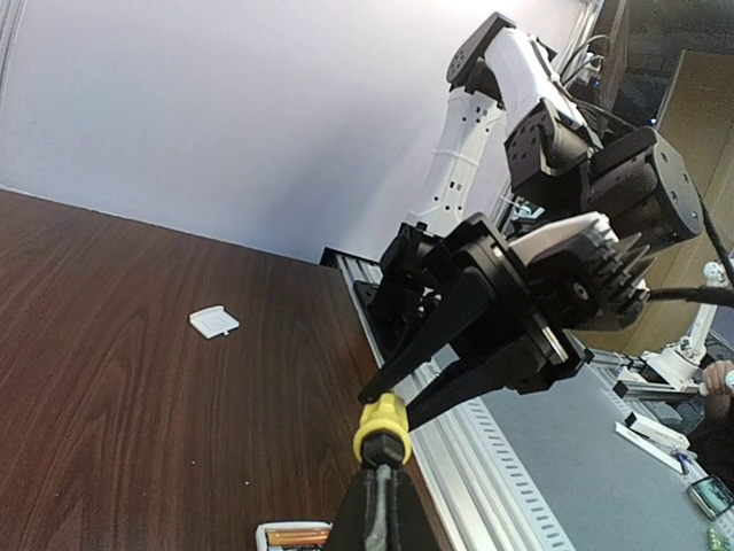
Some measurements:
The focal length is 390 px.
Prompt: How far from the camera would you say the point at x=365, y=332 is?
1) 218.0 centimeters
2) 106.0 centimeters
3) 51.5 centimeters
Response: 3)

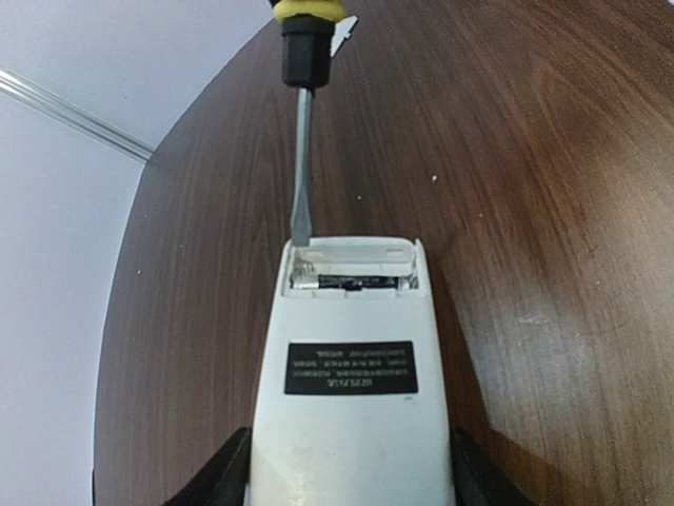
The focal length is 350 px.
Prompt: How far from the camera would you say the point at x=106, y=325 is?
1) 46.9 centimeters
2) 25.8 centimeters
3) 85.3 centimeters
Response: 1)

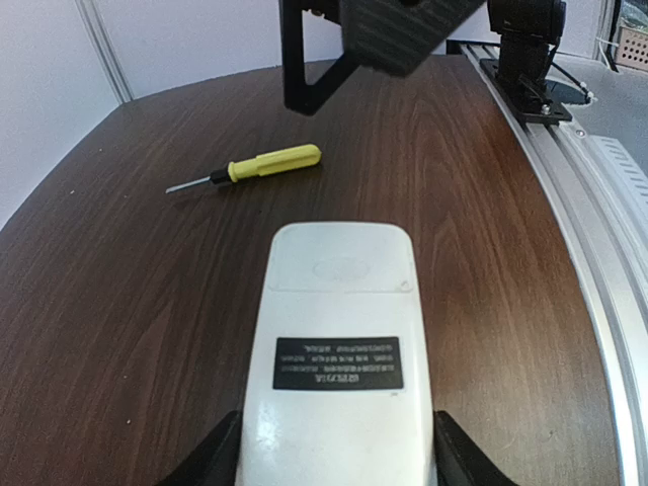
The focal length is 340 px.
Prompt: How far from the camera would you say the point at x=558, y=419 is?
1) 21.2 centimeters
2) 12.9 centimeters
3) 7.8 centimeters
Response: 2)

